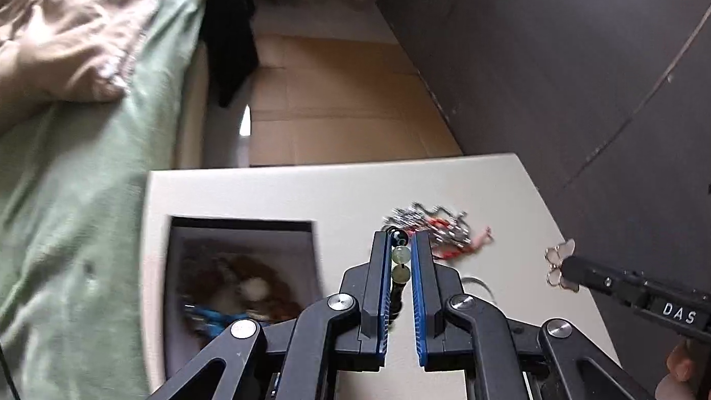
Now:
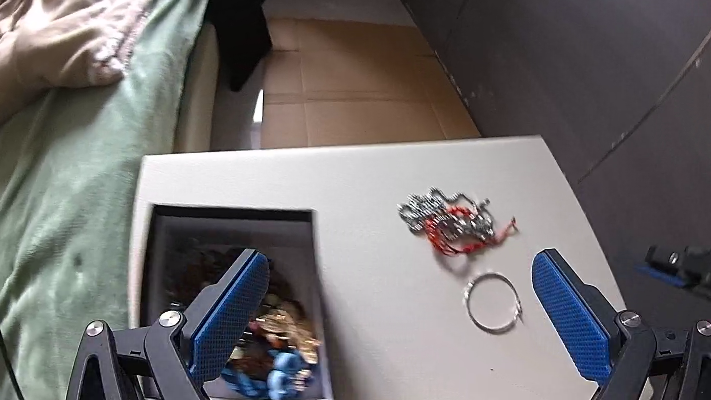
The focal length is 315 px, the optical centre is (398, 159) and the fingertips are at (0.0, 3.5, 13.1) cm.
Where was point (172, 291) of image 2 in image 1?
[186, 294]
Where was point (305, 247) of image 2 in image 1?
[305, 254]
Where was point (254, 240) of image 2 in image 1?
[259, 248]
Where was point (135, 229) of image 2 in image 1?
[147, 239]
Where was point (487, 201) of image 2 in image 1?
[464, 213]
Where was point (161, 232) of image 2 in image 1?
[176, 241]
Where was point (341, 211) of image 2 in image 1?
[335, 223]
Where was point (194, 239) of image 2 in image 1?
[204, 247]
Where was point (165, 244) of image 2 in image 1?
[179, 253]
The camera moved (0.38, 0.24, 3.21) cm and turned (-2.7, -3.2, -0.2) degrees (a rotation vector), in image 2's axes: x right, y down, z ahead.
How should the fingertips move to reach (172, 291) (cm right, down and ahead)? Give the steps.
Match in image 1: (186, 294)
Lens distortion: too large to triangulate
Depth ≈ 14.0 cm
Right of the camera ≈ -13.6 cm
Down from the camera ≈ 7.9 cm
Offset = (right, down, depth) - fingertips = (-13.6, 7.9, 14.0) - (0.0, 3.5, 13.1) = (-13.6, 4.4, 0.9) cm
Between the fingers? no
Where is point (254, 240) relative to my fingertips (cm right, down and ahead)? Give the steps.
Match in image 1: (259, 248)
Lens distortion: significant, but it mostly cancels in the depth
Without the rotation = (259, 248) rotated by (2.7, 3.2, 0.2) degrees = (281, 230)
Parallax in x = 281 - 254 = 27 px
Pixels from centre = 281 - 398 = -117 px
Depth = (focal length × move right - pixels from centre × move ahead) / parallax = (315 × 0.38 - (-117) × 3.21) / 27 = (119.7 - (-375.57)) / 27 = 495.27 / 27 = 18.3 cm
Right of the camera ≈ -9.2 cm
Down from the camera ≈ 5.2 cm
Offset = (right, down, depth) - fingertips = (-9.2, 5.2, 18.3) - (0.0, 3.5, 13.1) = (-9.2, 1.7, 5.2) cm
Between the fingers? no
